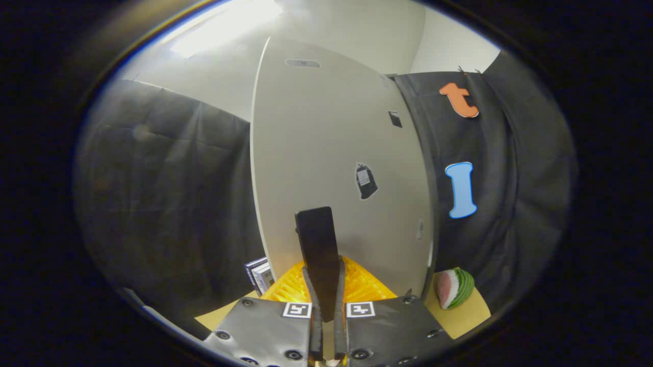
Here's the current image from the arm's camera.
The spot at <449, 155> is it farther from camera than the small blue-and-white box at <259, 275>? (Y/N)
Y.

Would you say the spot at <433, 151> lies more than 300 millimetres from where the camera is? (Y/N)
Y.

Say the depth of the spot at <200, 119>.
Approx. 625 millimetres.

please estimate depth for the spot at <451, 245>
Approx. 654 millimetres.

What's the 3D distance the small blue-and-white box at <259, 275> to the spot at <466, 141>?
Approx. 1156 millimetres.

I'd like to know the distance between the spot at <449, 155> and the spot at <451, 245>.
Approx. 520 millimetres.

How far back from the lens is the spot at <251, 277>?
Approx. 577 millimetres.

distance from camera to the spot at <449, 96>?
Approx. 575 millimetres.

